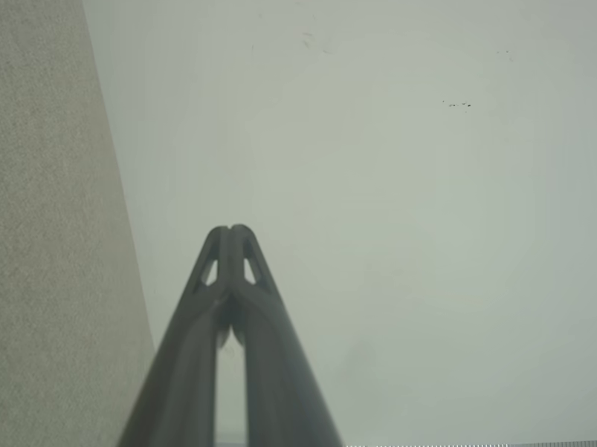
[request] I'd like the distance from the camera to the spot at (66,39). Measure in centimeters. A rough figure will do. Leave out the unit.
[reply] 25
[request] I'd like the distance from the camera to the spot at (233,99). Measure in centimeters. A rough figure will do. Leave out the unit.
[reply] 55
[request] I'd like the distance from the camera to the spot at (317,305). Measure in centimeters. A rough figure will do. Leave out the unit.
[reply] 85
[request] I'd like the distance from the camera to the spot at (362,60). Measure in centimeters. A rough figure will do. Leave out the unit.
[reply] 55
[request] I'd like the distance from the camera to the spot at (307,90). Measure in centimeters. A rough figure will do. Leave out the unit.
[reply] 56
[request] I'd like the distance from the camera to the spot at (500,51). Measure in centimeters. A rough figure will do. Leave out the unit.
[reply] 56
